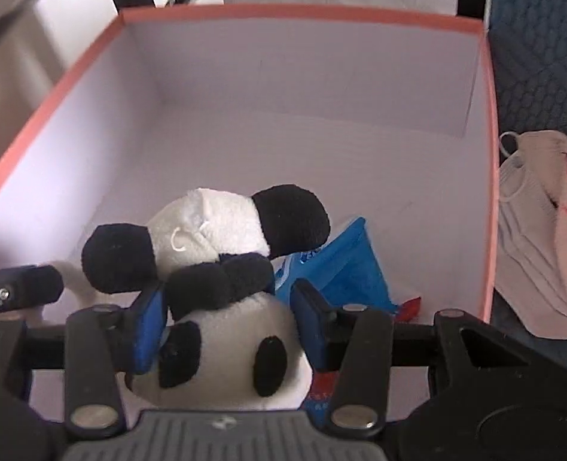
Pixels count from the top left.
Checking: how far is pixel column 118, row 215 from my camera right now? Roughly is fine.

~15 inches.

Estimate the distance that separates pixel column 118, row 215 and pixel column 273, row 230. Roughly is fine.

~10 inches.

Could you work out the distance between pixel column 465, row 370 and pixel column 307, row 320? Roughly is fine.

~2 inches.

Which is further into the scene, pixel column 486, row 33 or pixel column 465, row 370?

Pixel column 486, row 33.

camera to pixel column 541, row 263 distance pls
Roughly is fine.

~11 inches.

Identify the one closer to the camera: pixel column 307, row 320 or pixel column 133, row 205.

Pixel column 307, row 320.

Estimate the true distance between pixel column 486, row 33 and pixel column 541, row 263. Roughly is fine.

~7 inches.

